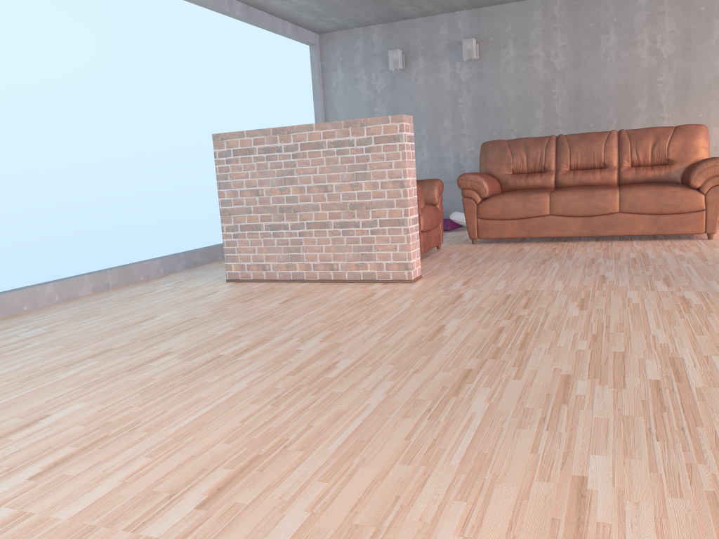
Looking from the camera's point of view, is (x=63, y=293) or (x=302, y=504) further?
(x=63, y=293)

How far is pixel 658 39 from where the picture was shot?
253 inches

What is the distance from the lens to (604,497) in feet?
4.33

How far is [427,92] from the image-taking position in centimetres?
740

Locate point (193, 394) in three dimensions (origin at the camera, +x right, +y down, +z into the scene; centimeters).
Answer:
(-57, 43, 214)

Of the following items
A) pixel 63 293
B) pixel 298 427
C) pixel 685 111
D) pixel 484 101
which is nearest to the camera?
pixel 298 427

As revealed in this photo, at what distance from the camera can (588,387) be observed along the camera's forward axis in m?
1.97

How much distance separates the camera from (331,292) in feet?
12.7

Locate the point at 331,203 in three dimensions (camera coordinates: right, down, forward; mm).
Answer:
(-183, -433, 4110)

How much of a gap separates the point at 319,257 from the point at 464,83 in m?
3.95

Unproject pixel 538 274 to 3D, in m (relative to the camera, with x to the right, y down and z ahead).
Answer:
(1.14, 0.03, 3.98)

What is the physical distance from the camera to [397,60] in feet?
24.0

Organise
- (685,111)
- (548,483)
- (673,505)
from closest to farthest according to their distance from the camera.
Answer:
(673,505) → (548,483) → (685,111)

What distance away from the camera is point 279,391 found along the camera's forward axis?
2.11 m

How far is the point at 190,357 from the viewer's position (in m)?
2.61

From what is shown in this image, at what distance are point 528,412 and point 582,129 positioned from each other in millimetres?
5745

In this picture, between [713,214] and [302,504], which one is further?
[713,214]

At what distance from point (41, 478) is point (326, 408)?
2.61 ft

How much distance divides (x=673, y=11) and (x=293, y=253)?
16.0 ft

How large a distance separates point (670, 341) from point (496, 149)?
4146 millimetres

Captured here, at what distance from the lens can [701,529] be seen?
119 cm

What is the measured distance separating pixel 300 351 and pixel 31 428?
1.03 metres

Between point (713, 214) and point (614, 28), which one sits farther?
point (614, 28)
